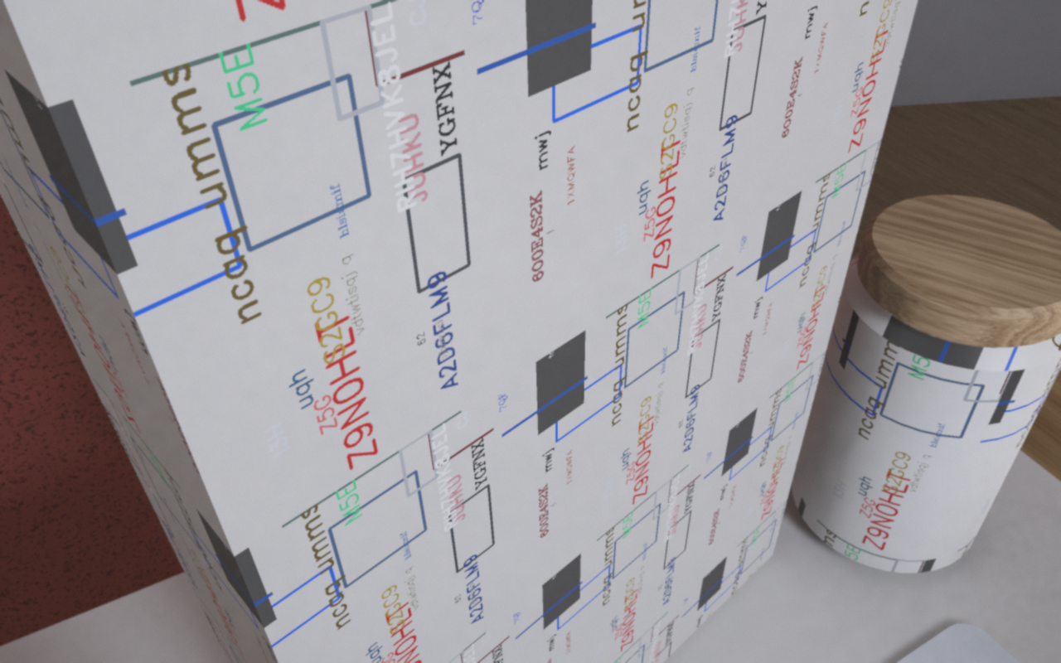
Q: Distance to the jar @ (930, 379) exceeds distance to point (64, 101) by how much? Answer in a sentence.
A: That's about 183 mm.
Q: Based on this photo, what's the distance between the jar @ (930, 379) and point (981, 183)? Tell me briefly.
A: Close to 2304 mm.
Q: Tell me how far it is between point (951, 150) and point (531, 437). Answer in a sentence.
A: It's about 2577 mm.
Q: Point (531, 437) or point (981, 183), farther from camera? Answer in a sentence.
A: Point (981, 183), it's more distant.
